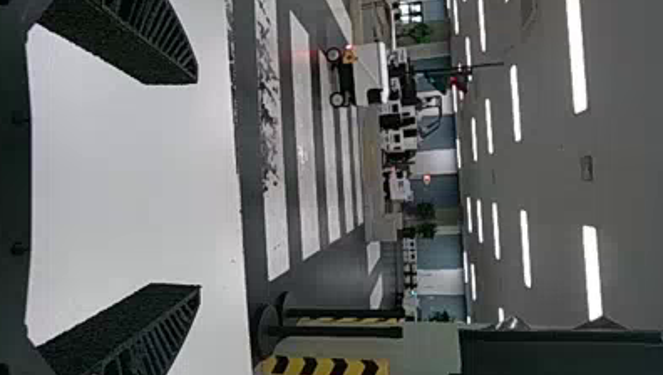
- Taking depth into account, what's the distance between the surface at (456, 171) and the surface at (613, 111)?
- 9.6 m
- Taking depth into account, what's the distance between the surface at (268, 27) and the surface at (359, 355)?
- 2.4 m
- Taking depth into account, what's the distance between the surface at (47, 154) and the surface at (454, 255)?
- 13.8 m
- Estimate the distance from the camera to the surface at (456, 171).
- 12.4 m
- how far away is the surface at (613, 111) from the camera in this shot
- 3.0 m
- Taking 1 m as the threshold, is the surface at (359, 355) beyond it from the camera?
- Yes
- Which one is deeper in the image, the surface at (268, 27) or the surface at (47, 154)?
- The surface at (268, 27)
